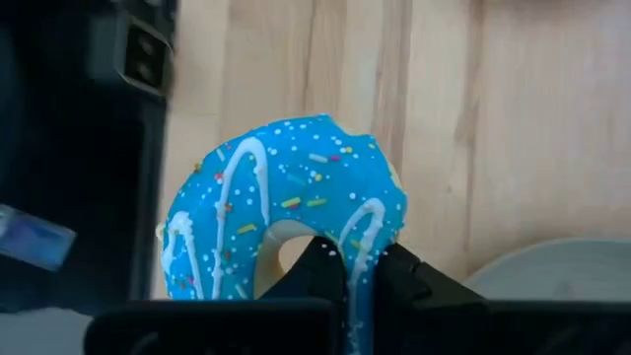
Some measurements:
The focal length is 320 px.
The distance from the camera to the blue donut @ column 286, row 213 comes out to 0.089 meters.
The distance from the camera to point column 5, row 255 comes out to 0.503 meters.
The distance from the camera to point column 159, row 288 comes out to 0.248 meters.
